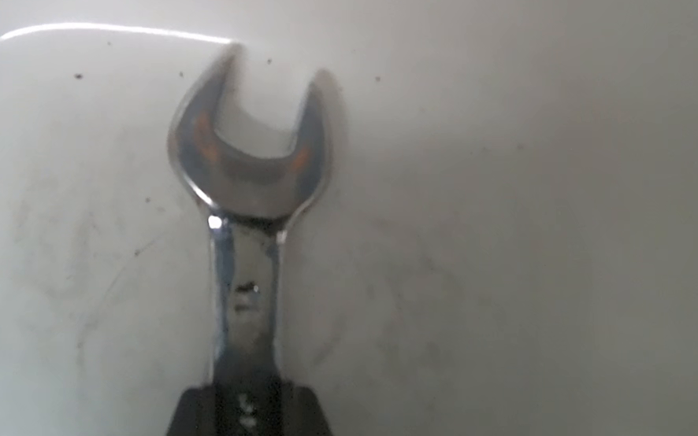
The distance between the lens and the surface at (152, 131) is 9.0 cm.
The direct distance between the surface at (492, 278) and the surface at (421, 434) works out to 2.8 cm.
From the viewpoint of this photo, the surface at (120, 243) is 9.1 cm away.
